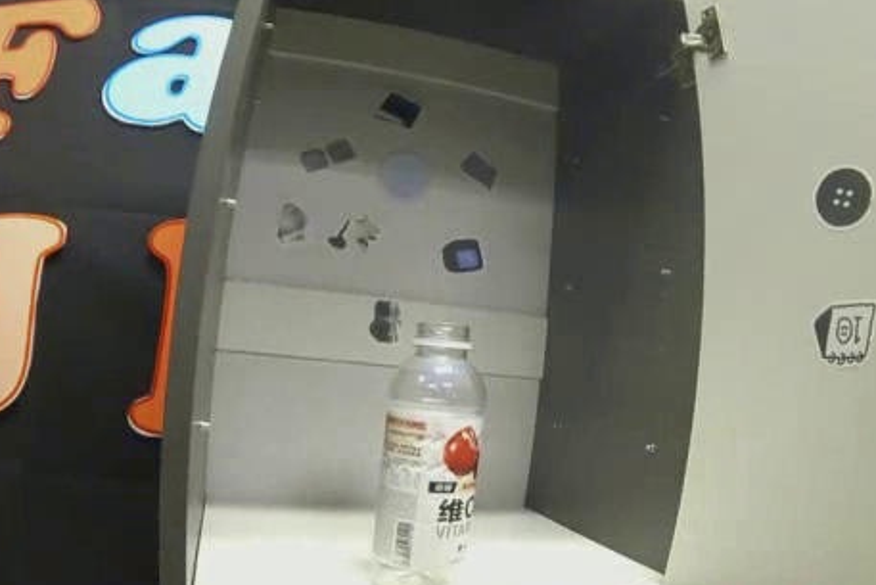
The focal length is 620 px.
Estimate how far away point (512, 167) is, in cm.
68.6
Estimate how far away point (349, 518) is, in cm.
60.5
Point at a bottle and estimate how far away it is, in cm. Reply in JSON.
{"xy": [438, 386], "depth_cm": 39.4}
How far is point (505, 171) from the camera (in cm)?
68.4
